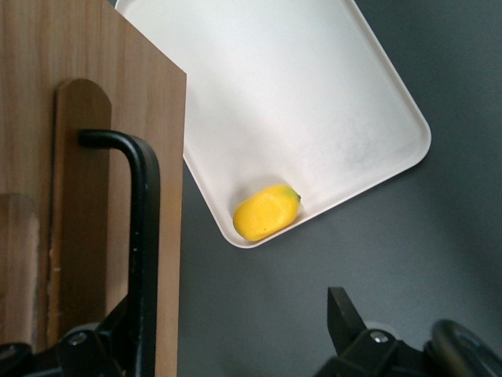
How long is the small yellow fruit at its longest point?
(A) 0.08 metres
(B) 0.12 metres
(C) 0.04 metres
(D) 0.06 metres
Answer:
A
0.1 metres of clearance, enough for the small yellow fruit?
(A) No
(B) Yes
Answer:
B
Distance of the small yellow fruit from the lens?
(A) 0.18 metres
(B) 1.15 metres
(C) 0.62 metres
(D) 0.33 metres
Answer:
D
